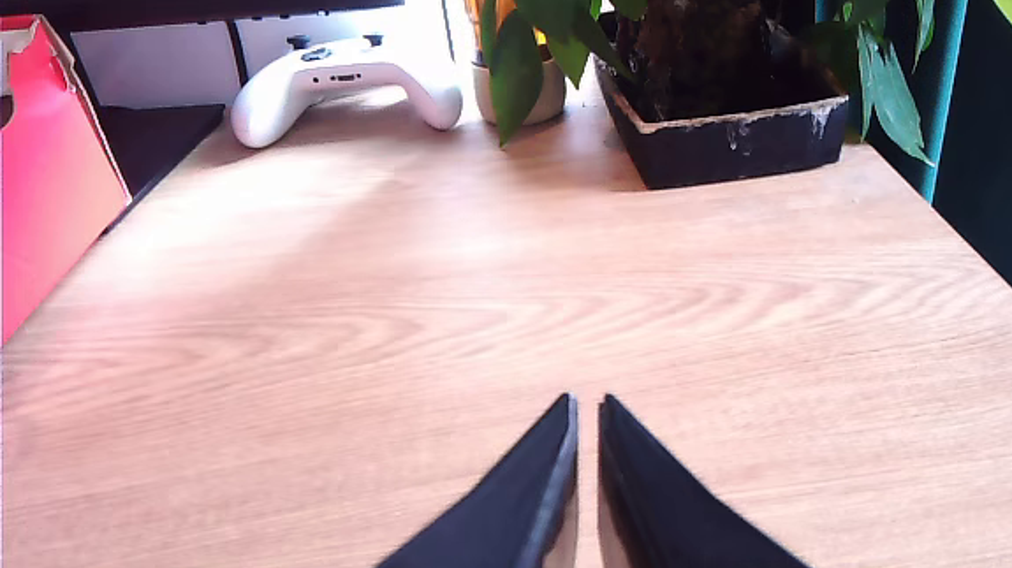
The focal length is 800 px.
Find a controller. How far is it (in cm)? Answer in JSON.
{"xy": [307, 78], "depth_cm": 55.5}
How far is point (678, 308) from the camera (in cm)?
35.8
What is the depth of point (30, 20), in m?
0.399
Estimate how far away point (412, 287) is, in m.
0.390
